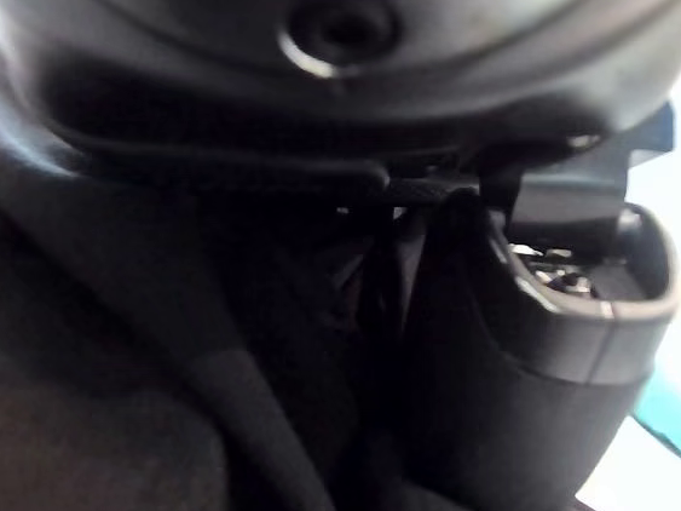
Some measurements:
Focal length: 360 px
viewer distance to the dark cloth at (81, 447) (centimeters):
4.9
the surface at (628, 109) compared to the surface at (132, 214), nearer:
surface at (628, 109)
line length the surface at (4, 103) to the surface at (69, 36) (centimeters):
5.5
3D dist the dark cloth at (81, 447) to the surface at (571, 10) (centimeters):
7.6
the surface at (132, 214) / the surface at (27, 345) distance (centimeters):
2.6
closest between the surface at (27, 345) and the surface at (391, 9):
surface at (391, 9)
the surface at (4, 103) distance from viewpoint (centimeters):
7.5
